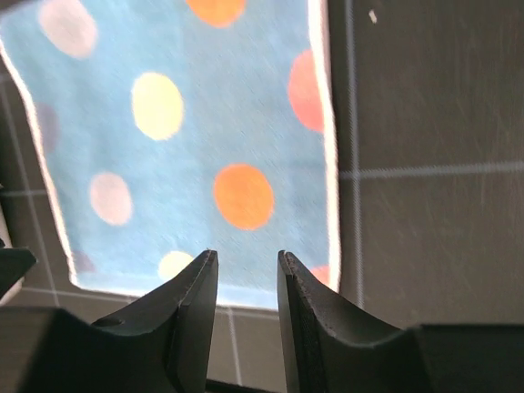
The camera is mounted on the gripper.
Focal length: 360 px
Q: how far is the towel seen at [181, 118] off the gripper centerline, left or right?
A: Left: 50mm.
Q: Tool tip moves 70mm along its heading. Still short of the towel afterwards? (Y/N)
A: Y.
